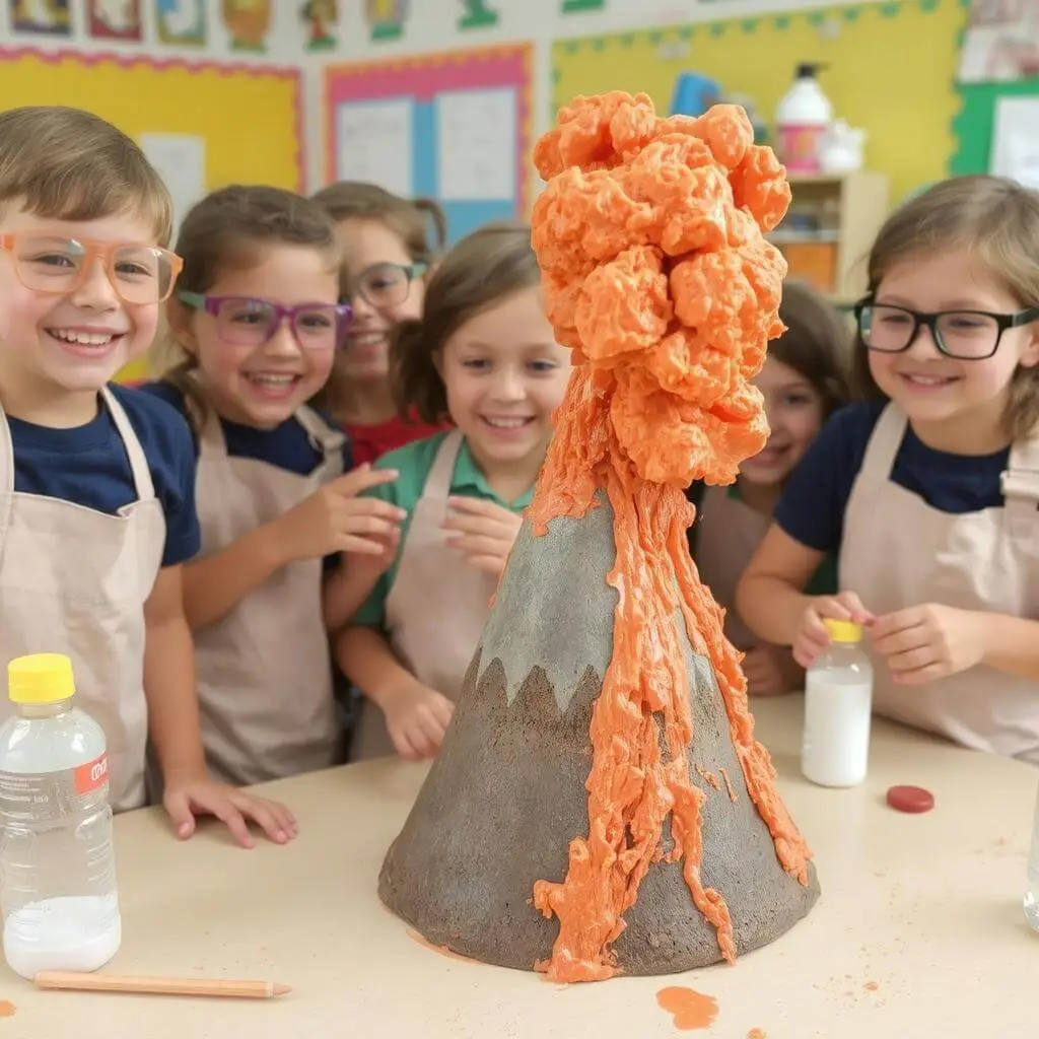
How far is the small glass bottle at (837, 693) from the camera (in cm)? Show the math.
Edge pixels: (842, 620), (833, 788)
Physical size across the line of sight: about 18.1 cm
Apparent size = sqrt((842 - 833)^2 + (788 - 620)^2) = 168 px
Focal length: about 1120 px
Depth = focal length * physical size / apparent size = 1120 * 18.1 / 168 = 120.7 cm
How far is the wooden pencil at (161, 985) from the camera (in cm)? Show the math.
Edge pixels: (33, 980), (290, 991)
Physical size across the line of sight: about 19.1 cm
Apparent size = sqrt((290 - 33)^2 + (991 - 980)^2) = 257 px
Depth = focal length * physical size / apparent size = 1120 * 19.1 / 257 = 83.2 cm
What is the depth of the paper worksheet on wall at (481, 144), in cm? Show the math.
Edge pixels: (479, 89), (479, 201)
Physical size across the line of sight: about 37.8 cm
Apparent size = 201 - 89 = 112 px
Depth = focal length * physical size / apparent size = 1120 * 37.8 / 112 = 378.0 cm
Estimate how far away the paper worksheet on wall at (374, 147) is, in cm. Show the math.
Edge pixels: (403, 98), (403, 196)
Physical size across the line of sight: about 35.8 cm
Apparent size = 196 - 98 = 98 px
Depth = focal length * physical size / apparent size = 1120 * 35.8 / 98 = 409.1 cm
